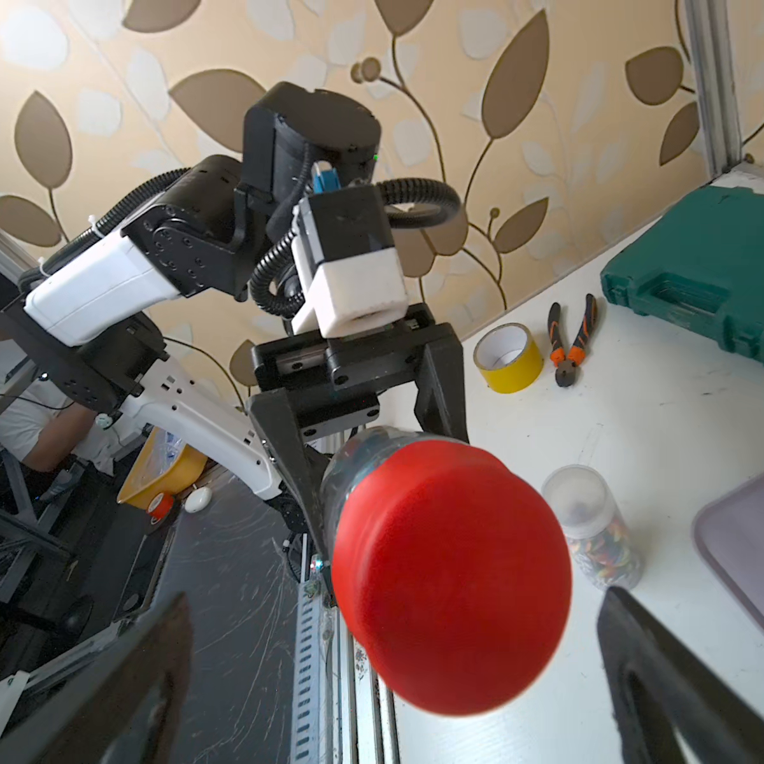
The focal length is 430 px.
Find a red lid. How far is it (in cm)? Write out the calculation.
Position in the image: (450, 588)
Edge pixels: (365, 648), (544, 501)
Apparent span = √((544 - 365)² + (648 - 501)²) = 232 px
Real span ≈ 5.6 cm
Depth = focal length · real span / apparent span = 430 · 5.6 / 232 = 10.4 cm
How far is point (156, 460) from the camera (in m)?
1.027
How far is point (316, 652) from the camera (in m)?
0.532
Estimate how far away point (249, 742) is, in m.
0.511
